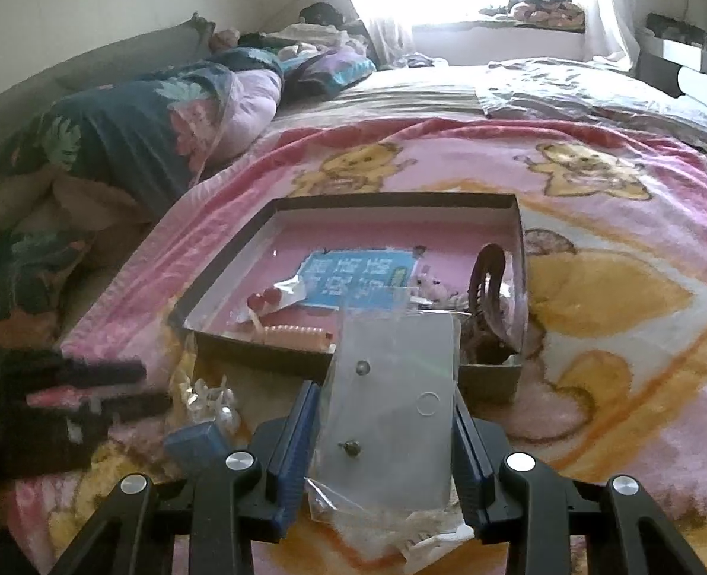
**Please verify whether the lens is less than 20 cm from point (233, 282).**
no

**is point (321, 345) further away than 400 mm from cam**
no

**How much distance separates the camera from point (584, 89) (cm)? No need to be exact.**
~85 cm

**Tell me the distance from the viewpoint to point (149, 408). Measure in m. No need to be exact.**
~0.17 m

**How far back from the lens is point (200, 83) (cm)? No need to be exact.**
~61 cm

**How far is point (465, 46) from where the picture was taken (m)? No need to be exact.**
~2.17 m

